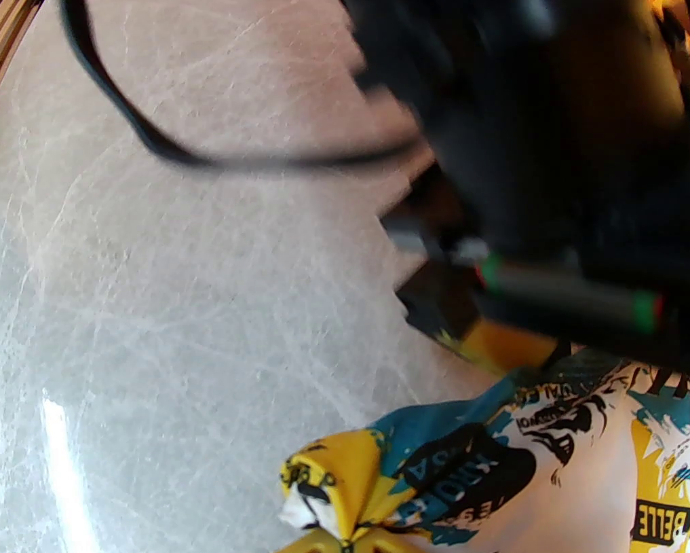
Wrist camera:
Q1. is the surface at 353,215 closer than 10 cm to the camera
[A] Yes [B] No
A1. B

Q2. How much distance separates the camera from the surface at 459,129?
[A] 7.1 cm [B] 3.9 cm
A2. A

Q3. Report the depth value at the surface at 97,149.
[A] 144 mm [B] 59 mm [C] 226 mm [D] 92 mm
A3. C

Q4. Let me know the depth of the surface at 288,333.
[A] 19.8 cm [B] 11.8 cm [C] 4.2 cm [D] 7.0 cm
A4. A

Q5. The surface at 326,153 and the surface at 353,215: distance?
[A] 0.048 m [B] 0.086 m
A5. A

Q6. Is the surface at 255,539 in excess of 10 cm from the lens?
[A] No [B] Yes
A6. B

